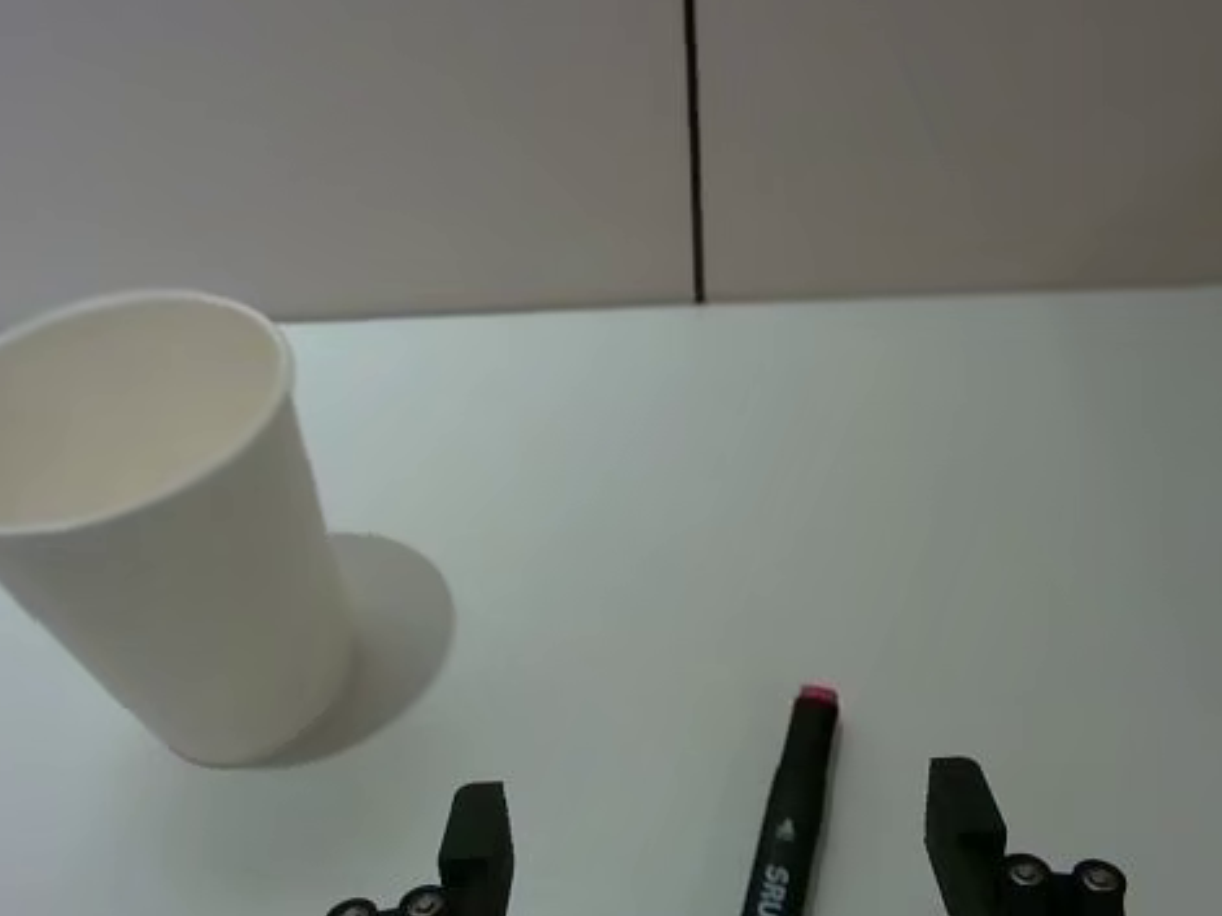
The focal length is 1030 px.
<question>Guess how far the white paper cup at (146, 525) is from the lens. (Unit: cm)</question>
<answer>Somewhere near 23.0 cm.</answer>
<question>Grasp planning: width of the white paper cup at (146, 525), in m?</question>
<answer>My estimate is 0.125 m.</answer>
